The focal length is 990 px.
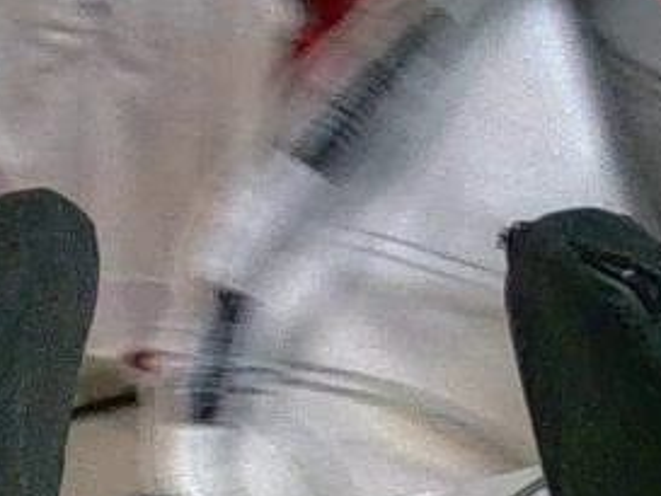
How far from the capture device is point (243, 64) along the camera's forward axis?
0.608 metres

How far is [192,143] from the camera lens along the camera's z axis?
66.0 cm

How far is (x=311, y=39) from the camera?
603 millimetres

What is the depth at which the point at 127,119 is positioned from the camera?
0.667 metres

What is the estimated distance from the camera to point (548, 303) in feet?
0.300

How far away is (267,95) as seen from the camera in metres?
0.620

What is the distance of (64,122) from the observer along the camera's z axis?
0.687 m

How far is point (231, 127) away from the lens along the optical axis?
0.642 m

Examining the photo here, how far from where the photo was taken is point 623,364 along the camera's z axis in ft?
0.257
